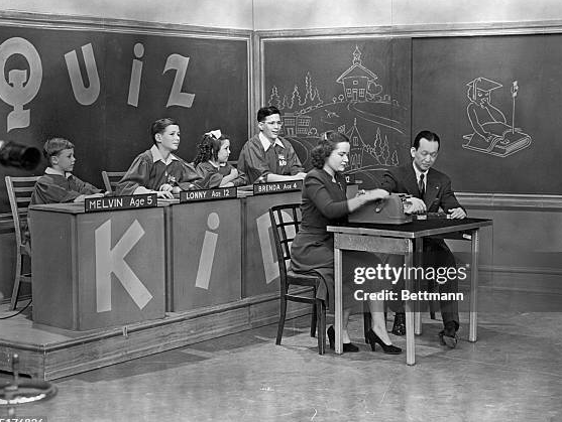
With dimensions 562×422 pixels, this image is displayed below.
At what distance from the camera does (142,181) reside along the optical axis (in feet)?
21.9

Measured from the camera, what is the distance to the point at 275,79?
8.38 metres

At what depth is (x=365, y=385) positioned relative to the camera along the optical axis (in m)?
5.41

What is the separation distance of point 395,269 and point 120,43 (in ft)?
7.56

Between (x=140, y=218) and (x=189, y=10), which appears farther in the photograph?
(x=189, y=10)

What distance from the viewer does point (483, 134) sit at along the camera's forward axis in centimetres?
819

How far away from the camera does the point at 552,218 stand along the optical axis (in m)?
8.03

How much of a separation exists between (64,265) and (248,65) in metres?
3.07

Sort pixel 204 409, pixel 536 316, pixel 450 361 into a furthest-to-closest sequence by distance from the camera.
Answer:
pixel 536 316 → pixel 450 361 → pixel 204 409

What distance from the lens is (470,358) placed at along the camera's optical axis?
19.6 ft

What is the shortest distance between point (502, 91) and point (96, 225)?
12.1 feet

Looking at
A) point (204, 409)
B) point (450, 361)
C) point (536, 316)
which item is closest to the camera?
point (204, 409)

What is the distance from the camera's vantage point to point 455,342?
6253mm

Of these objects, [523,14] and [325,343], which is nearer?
[325,343]

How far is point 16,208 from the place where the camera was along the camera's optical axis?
6.67 m

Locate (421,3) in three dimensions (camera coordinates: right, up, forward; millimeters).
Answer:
(1091, 1617, 8102)

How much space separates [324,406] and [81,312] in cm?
156

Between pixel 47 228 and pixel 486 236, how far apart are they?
149 inches

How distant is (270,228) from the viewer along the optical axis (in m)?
7.10

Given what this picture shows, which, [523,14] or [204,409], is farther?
[523,14]

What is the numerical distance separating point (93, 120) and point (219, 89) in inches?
55.7

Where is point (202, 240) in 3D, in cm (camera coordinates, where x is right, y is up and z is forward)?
(-49, -18, 654)

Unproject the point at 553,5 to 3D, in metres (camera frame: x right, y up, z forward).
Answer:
(2.05, 1.55, 7.82)
